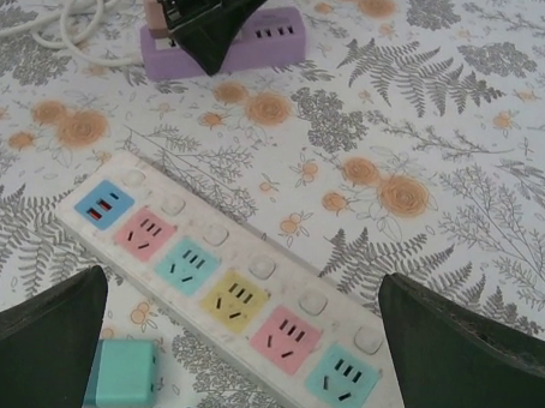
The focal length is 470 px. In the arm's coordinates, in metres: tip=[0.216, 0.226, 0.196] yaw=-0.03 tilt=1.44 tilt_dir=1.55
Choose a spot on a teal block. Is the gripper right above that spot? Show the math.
Teal block: pixel (123, 373)
Going straight down, the gripper lands at: (256, 406)
Gap right in the picture: about -0.082 m
Gap up in the picture: about 0.014 m
Picture right, in the arm's axes = (cos(yaw), sin(yaw)) = (cos(-0.03), sin(-0.03)) = (1.000, -0.030)
Picture up, in the arm's axes = (-sin(yaw), cos(yaw)) = (0.030, 1.000)
Move = gap right * picture right + gap up * picture up = -0.082 * (1.000, -0.030) + 0.014 * (0.030, 1.000) = (-0.082, 0.016) m
Goal = tip + move = (0.216, 0.226) + (-0.082, 0.016) = (0.134, 0.242) m
Distance to move = sqrt((-0.082)^2 + 0.016^2) = 0.084 m
Lined up (within 0.02 m)? 0.084 >= 0.02, so no
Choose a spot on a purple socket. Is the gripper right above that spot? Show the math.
Purple socket: pixel (270, 40)
Going straight down, the gripper lands at: (256, 406)
Gap right in the picture: about 0.016 m
Gap up in the picture: about 0.333 m
Picture right, in the arm's axes = (cos(yaw), sin(yaw)) = (cos(-0.03), sin(-0.03)) = (1.000, -0.030)
Picture up, in the arm's axes = (-sin(yaw), cos(yaw)) = (0.030, 1.000)
Move = gap right * picture right + gap up * picture up = 0.016 * (1.000, -0.030) + 0.333 * (0.030, 1.000) = (0.026, 0.333) m
Goal = tip + move = (0.216, 0.226) + (0.026, 0.333) = (0.242, 0.559) m
Distance to move = sqrt(0.026^2 + 0.333^2) = 0.334 m
Lined up (within 0.02 m)? 0.334 >= 0.02, so no
